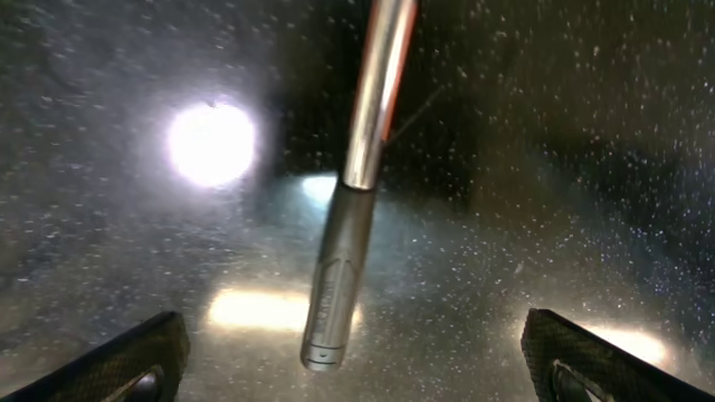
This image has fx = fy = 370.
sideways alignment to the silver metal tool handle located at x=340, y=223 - Left 6 mm
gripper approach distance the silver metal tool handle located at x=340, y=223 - 28 mm
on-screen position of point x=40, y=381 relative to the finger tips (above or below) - Below
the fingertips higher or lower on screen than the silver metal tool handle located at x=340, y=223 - Lower
